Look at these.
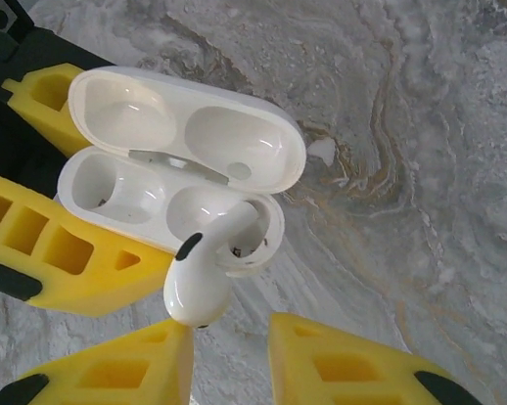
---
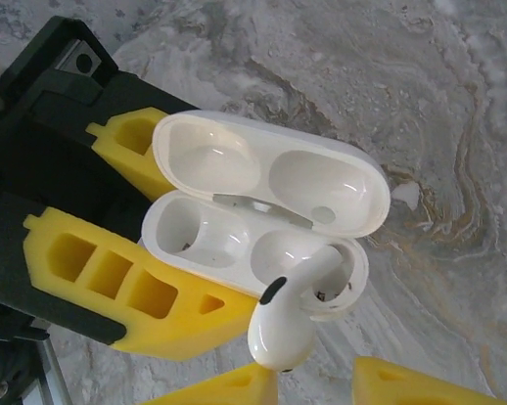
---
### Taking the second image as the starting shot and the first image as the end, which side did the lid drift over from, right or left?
Right

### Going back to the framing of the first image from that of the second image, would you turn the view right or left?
Right

